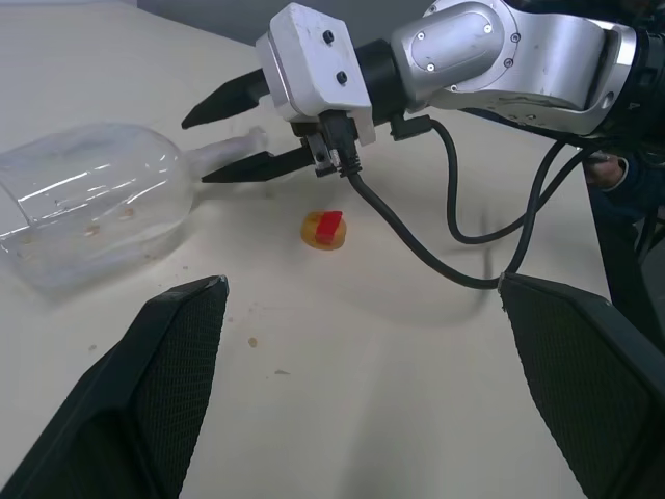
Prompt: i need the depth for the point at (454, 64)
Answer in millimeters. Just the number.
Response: 224

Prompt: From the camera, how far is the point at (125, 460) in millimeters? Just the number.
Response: 59

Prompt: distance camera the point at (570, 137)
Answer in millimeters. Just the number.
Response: 261

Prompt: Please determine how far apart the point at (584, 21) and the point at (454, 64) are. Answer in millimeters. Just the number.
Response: 70

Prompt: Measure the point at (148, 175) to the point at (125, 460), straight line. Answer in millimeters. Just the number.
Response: 213

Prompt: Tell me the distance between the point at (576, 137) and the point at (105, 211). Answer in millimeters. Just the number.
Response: 286

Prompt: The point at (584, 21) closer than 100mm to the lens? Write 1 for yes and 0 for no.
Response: 0

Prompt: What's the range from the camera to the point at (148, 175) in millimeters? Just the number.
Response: 242

